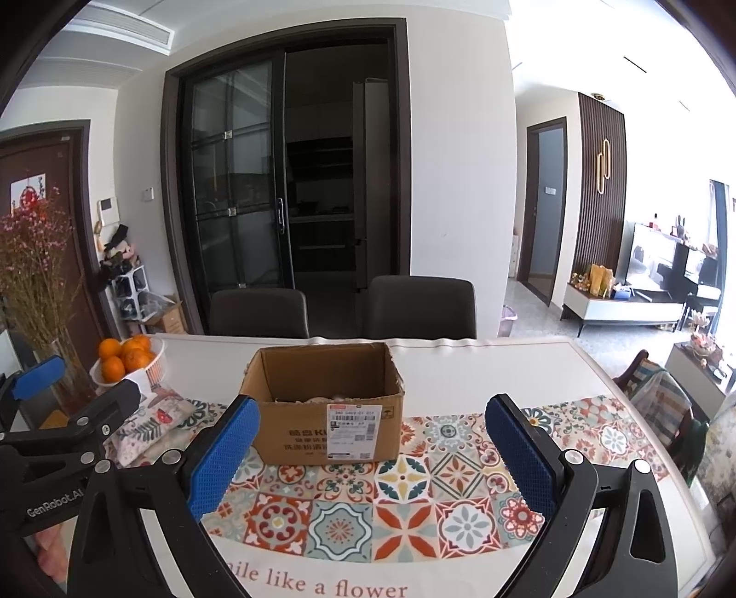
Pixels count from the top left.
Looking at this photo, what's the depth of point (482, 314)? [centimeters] About 170.6 centimeters
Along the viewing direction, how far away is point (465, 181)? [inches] About 53.1 inches
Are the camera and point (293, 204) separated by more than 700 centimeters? Nope
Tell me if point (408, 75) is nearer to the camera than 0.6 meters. Nope
